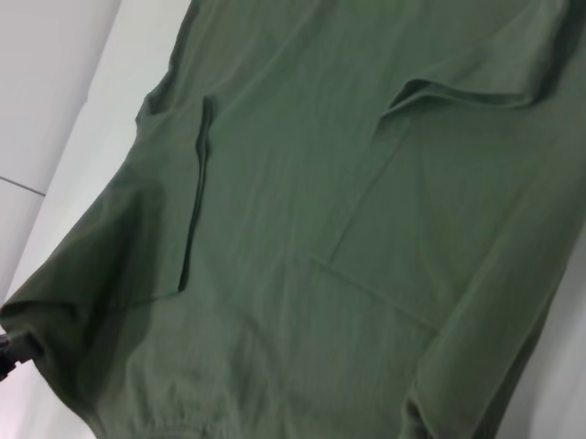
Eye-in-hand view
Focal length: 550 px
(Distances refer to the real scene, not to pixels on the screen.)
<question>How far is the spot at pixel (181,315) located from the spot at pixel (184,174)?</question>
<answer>14.0 cm</answer>
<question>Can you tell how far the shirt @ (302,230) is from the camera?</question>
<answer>33.1 cm</answer>
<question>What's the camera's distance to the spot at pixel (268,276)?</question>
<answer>34.0 cm</answer>
